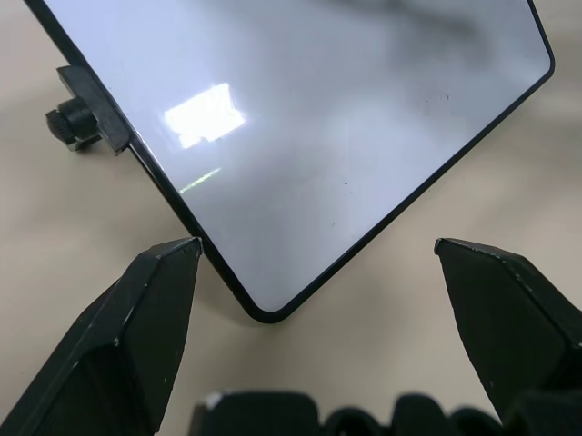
the spot at column 494, row 130 depth value: 24.9 cm
measured depth of the spot at column 178, row 313: 8.5 cm
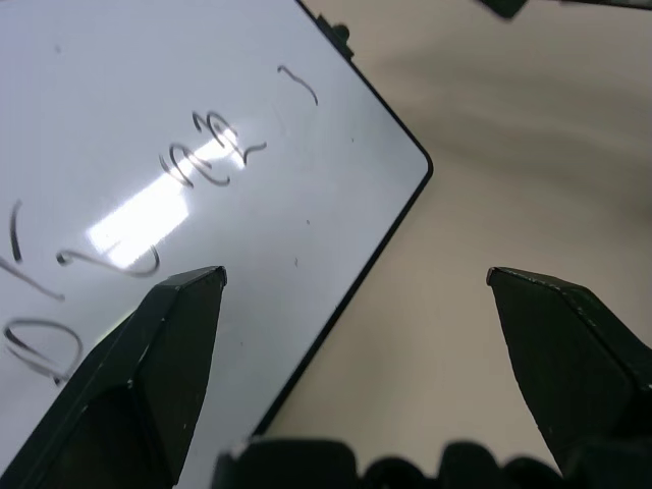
the spot at column 266, row 79 depth value: 21.3 cm
measured depth of the spot at column 576, row 436: 7.0 cm
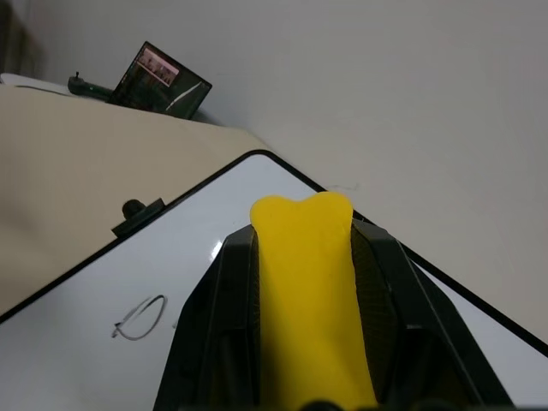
the spot at column 331, row 332 depth value: 8.4 cm
measured depth of the spot at column 197, row 192: 19.9 cm
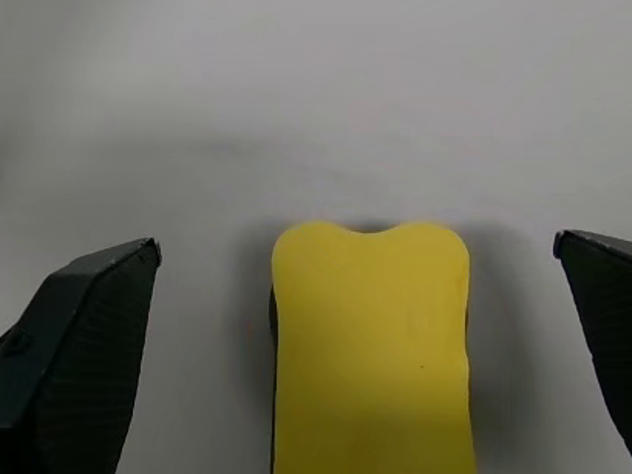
the spot at column 6, row 173 depth value: 12.4 cm
measured depth of the spot at column 340, row 457: 8.9 cm
